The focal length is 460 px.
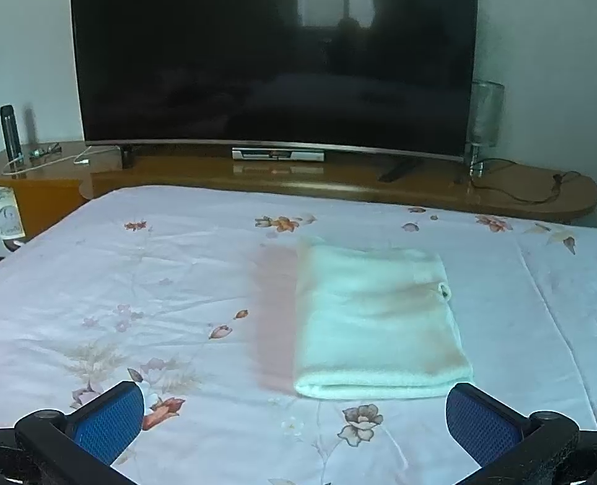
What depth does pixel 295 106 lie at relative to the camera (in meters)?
1.284

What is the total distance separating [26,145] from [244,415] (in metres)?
1.810

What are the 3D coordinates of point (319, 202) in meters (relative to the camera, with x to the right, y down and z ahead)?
(0.039, -0.075, 0.876)

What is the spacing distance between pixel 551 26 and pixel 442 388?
1356 mm

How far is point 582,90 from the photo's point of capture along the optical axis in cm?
129.3

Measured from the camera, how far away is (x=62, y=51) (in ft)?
5.181

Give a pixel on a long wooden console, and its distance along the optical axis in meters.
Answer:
[297, 178], 1.299 meters

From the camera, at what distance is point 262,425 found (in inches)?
15.90

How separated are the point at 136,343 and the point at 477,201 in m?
0.940

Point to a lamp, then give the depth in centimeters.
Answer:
(486, 119), 131.3 centimeters

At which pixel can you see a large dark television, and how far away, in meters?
(275, 33), 1.193 meters

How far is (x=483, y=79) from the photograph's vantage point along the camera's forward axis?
1.365 m

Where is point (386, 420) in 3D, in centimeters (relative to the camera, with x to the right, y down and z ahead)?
(8.3, 16.6, 40.6)

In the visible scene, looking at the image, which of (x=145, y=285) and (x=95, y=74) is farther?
(x=95, y=74)

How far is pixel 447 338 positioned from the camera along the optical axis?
47.6cm

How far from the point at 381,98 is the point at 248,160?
1.443 feet

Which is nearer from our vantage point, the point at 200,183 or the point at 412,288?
the point at 412,288

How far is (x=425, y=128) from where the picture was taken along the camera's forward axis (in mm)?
1236

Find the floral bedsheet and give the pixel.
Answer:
(49, 311)

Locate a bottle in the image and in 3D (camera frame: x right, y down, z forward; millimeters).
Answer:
(10, 132), at (-1145, -461, 1560)

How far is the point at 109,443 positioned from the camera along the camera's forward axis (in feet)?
0.358
